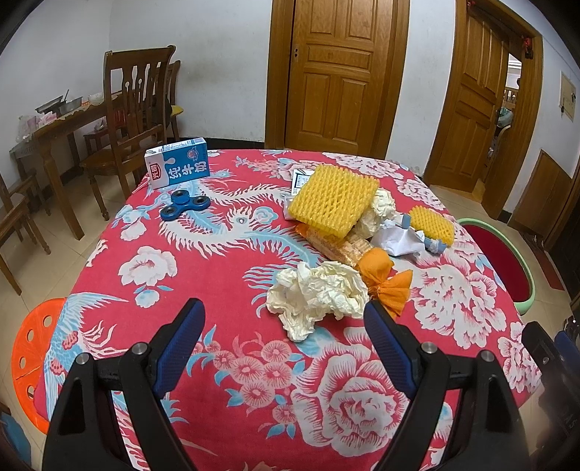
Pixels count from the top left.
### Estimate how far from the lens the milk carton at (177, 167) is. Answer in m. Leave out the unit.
0.335

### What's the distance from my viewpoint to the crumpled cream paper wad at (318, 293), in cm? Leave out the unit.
15.6

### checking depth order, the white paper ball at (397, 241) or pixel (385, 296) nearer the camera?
pixel (385, 296)

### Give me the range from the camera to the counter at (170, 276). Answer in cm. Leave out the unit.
20.6

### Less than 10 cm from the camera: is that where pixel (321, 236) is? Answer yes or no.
No

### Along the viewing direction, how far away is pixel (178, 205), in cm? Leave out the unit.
28.4

